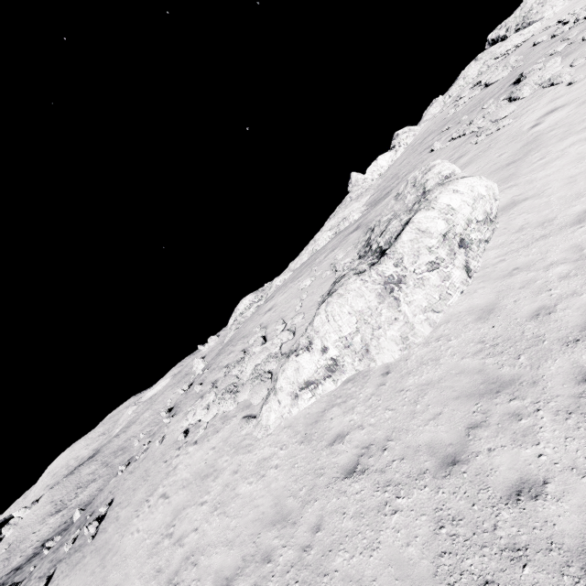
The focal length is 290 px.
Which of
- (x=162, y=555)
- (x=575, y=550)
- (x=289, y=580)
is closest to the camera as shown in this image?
(x=575, y=550)

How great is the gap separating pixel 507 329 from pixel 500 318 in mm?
468

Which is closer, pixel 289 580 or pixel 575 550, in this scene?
pixel 575 550

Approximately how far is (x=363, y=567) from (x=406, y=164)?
2712 cm

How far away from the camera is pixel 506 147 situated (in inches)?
578

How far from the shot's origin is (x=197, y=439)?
42.4 feet

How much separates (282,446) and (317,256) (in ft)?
50.5

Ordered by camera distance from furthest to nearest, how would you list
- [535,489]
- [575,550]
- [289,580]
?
[289,580] > [535,489] > [575,550]

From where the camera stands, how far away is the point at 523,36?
155ft

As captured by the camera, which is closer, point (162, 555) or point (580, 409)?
point (580, 409)

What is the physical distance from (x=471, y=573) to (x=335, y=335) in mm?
6211

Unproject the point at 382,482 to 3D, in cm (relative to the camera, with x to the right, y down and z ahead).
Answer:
(182, 388, 598)

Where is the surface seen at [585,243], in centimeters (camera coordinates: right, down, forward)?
(756, -129, 757)

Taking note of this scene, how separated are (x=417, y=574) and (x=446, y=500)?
117 cm

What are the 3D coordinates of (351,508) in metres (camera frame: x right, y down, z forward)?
(1.19, 4.41, 5.99)

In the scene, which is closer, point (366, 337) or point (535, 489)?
point (535, 489)

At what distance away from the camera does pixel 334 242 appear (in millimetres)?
21375

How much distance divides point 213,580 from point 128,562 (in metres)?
4.98

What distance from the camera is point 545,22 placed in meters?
45.9

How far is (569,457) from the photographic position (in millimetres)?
4398

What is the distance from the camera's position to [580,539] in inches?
145

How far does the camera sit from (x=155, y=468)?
551 inches

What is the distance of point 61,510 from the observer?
57.5 m
